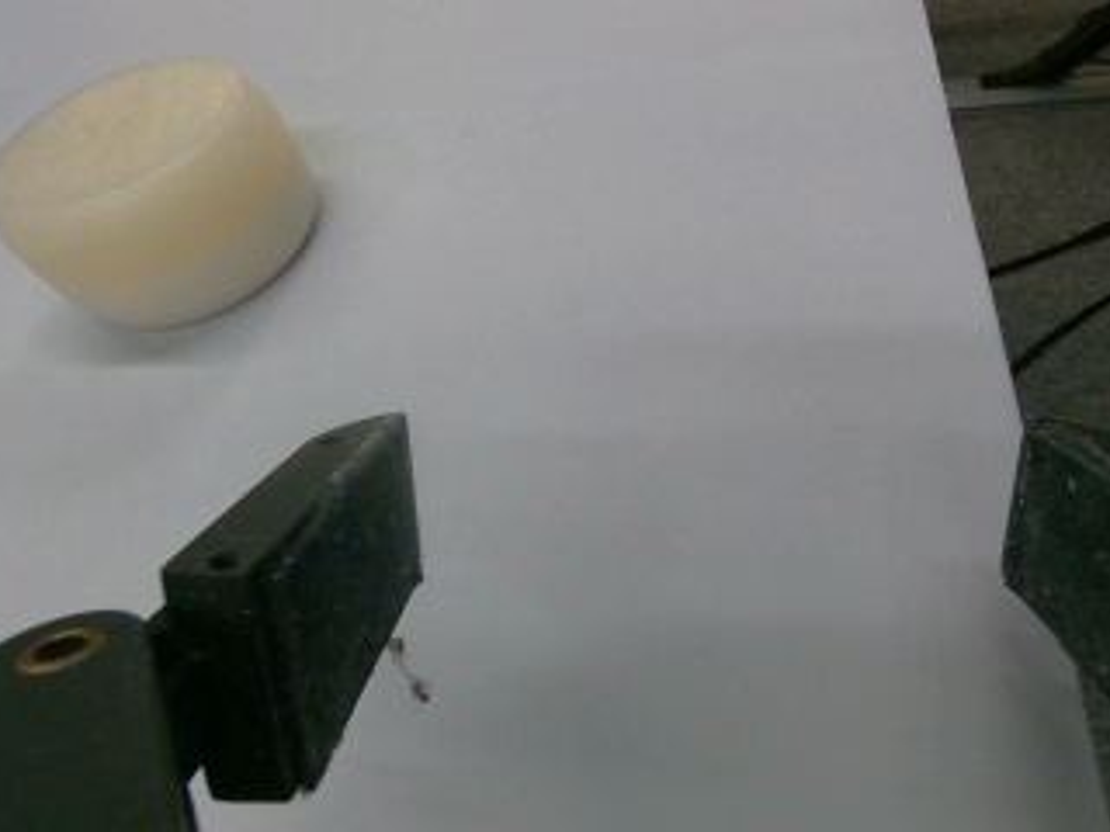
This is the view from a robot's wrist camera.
Operator: Can I get the width of the bar?
Robot: 6.3cm.
Operator: the depth at the bar?
Robot: 15.7cm.
